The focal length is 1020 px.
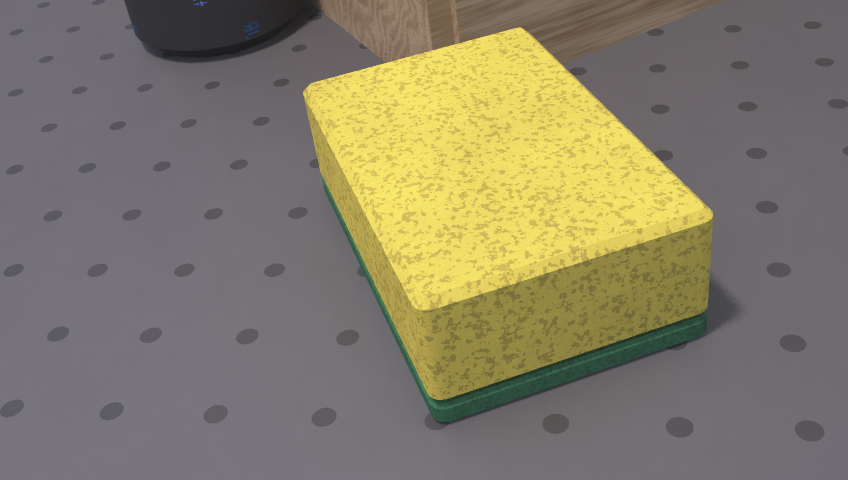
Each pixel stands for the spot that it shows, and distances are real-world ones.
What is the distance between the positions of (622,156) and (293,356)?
0.299 ft

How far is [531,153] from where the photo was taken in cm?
23.8

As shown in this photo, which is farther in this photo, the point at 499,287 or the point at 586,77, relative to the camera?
the point at 586,77

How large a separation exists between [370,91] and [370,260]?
52 millimetres

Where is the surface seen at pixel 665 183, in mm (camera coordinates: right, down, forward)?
(53, -12, 222)

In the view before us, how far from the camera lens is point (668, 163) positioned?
0.29 meters

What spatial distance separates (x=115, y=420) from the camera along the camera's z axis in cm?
23.6

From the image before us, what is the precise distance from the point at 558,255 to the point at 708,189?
8.8cm

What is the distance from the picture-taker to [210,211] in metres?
0.30

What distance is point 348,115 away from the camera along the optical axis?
0.26 metres

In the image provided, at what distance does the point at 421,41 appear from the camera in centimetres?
32.5

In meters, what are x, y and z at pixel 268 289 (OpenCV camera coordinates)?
(-0.041, 0.013, 0.267)

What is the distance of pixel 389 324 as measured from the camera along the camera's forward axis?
0.808 ft

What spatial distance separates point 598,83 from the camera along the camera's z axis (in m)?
0.33

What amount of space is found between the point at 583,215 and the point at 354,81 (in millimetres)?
89

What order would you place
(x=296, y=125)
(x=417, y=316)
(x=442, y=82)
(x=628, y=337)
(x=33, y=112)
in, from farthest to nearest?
(x=33, y=112)
(x=296, y=125)
(x=442, y=82)
(x=628, y=337)
(x=417, y=316)

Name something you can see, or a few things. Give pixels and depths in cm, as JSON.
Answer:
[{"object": "sponge", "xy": [507, 220], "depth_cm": 21.9}]

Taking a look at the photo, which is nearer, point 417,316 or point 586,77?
point 417,316
